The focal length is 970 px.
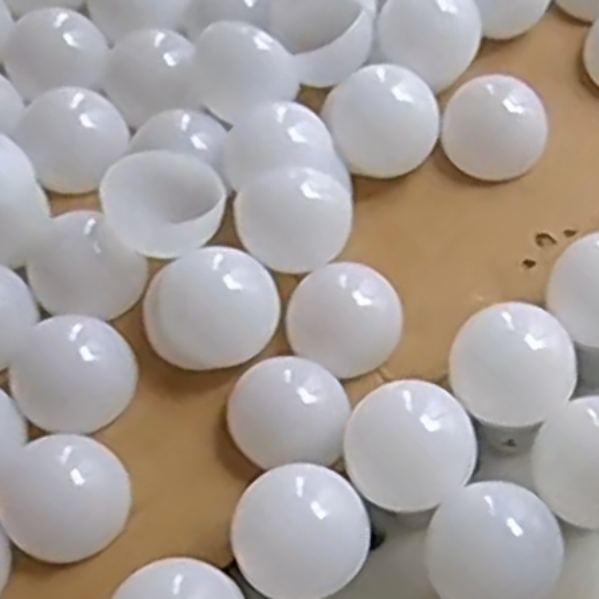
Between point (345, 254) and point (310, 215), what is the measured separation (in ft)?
0.12

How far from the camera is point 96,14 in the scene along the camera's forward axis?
68.3 centimetres

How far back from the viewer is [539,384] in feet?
1.59

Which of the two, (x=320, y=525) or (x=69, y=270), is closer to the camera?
(x=320, y=525)

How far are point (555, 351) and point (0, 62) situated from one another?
0.40 meters

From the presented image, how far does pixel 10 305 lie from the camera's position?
56.0 cm

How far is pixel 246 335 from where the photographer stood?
0.54 m

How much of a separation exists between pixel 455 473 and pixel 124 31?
1.280 feet

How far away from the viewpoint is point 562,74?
0.64 m

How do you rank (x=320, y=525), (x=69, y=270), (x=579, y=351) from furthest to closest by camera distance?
(x=69, y=270), (x=579, y=351), (x=320, y=525)

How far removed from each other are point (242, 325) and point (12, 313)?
0.422 ft

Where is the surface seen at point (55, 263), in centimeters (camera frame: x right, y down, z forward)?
(-13.8, -1.9, 57.5)

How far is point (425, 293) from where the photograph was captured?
572 mm

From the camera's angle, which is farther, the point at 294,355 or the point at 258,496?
the point at 294,355

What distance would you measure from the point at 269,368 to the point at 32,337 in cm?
13.0

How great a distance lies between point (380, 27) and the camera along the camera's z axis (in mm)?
625

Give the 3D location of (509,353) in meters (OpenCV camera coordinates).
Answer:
(0.108, 0.028, 0.489)

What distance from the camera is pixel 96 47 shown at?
657mm

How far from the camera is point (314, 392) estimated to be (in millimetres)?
525

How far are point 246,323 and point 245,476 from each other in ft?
0.27

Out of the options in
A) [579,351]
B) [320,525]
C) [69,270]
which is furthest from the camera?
[69,270]

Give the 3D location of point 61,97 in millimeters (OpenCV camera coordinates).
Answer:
(-144, -122, 628)
